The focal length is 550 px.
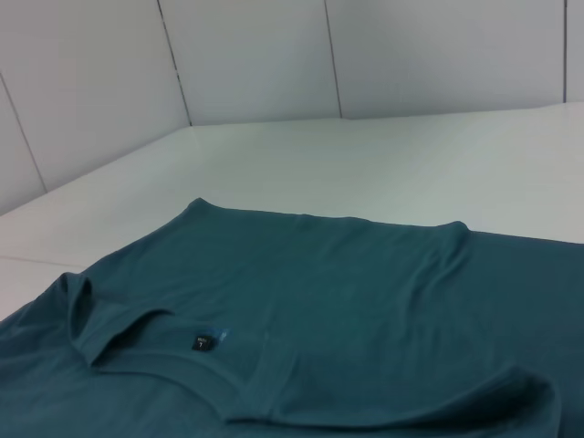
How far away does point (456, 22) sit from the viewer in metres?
0.90

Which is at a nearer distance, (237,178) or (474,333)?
(474,333)

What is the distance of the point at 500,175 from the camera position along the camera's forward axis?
0.67 meters

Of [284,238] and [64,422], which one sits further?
[284,238]

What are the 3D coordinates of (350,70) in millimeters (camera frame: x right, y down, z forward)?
(97, -275, 1011)

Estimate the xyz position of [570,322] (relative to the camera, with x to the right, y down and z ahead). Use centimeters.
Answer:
(19.4, 7.2, 39.7)

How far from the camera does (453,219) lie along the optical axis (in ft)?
1.92

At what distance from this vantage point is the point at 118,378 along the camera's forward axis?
43.7 cm

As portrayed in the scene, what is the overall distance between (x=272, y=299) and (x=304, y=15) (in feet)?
2.18

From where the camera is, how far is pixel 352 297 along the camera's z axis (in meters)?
0.48

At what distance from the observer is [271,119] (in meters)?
1.13

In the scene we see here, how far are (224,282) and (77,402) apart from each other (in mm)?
178

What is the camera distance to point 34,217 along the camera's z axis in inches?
34.15

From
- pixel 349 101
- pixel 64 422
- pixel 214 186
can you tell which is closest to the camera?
pixel 64 422

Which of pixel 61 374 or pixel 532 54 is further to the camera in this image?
pixel 532 54

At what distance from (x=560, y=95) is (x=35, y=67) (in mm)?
859

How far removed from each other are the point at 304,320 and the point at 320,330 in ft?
0.07

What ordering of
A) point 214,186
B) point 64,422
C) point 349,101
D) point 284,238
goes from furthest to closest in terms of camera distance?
1. point 349,101
2. point 214,186
3. point 284,238
4. point 64,422

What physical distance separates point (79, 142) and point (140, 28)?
25.8 centimetres

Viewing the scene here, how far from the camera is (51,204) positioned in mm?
912

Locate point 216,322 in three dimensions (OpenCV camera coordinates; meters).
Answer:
(-0.071, 0.089, 0.485)

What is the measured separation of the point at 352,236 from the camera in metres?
0.59

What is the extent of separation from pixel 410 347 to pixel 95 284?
1.187ft
